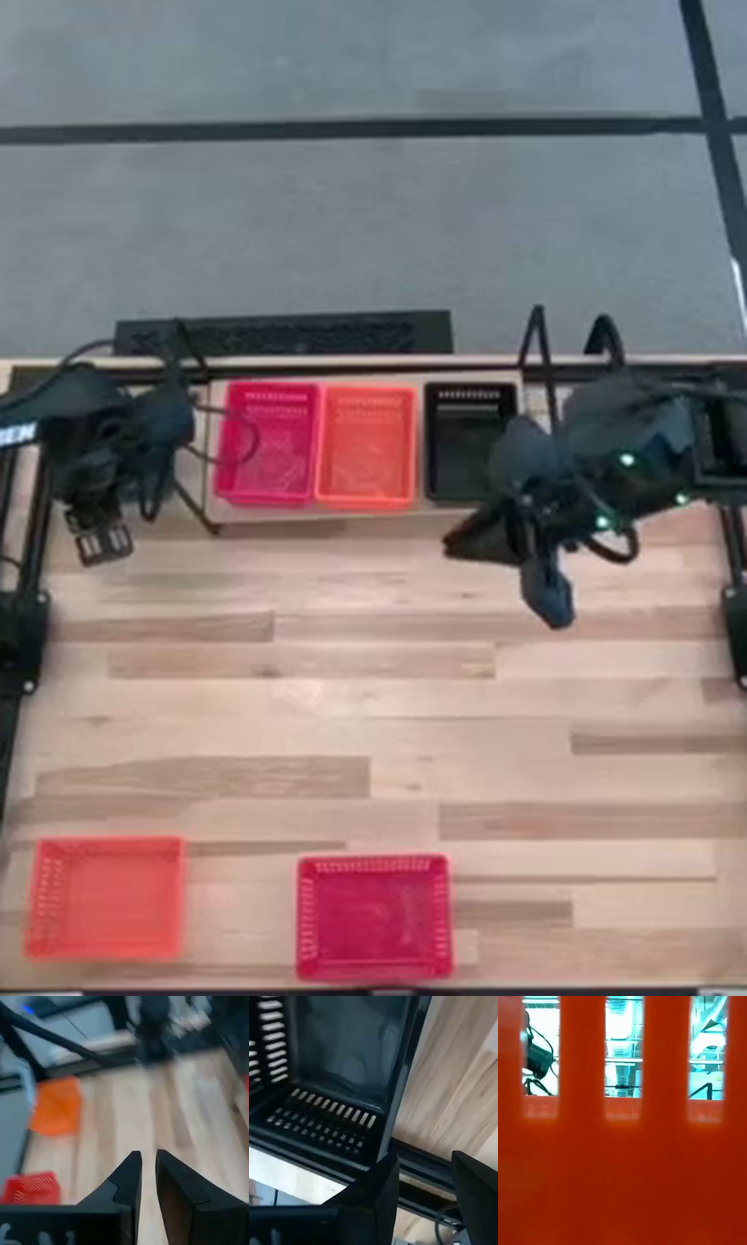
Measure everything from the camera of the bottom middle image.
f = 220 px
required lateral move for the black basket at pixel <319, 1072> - left
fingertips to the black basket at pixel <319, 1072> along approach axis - 4 inches
